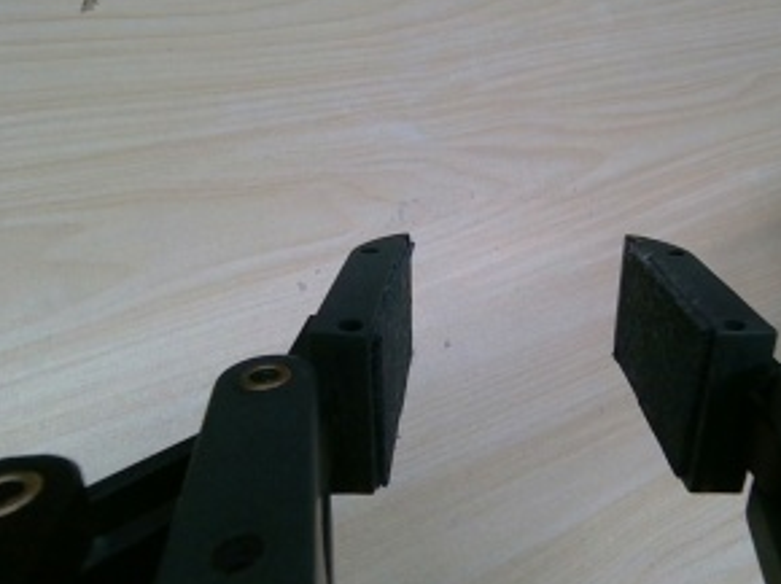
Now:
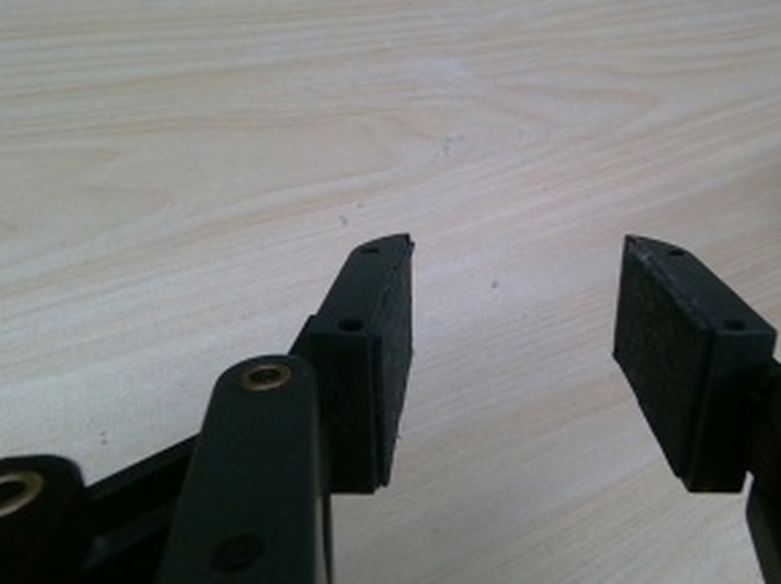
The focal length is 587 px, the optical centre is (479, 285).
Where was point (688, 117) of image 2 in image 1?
[632, 171]
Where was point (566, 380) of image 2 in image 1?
[517, 435]
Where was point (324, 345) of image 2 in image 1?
on the gripper
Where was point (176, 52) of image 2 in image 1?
[139, 125]
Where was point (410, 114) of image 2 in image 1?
[367, 179]
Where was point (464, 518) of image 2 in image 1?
[418, 575]
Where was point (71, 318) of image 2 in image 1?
[33, 395]
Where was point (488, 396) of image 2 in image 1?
[442, 454]
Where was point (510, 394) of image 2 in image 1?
[462, 451]
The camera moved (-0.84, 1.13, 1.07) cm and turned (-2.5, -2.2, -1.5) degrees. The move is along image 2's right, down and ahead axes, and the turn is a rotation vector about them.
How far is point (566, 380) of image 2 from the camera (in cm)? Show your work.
Same point in image 1: (517, 435)
Lens distortion: small
With the camera's turn undone = (517, 435) rotated by (2.5, 2.2, 1.5) degrees = (536, 410)
Disparity in x = 536 - 566 = -30 px
Pixels from centre = 536 - 479 = 57 px
Depth = (focal length * move right - pixels from centre * move ahead) / disparity = (587 * (-0.84) - 57 * 1.07) / (-30) = (-493.08 - 60.99) / (-30) = -554.07 / (-30) = 18.5 cm
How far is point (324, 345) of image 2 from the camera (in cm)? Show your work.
Same point in image 1: it moves with the camera, so can't triangulate
Depth ≈ 7.9 cm
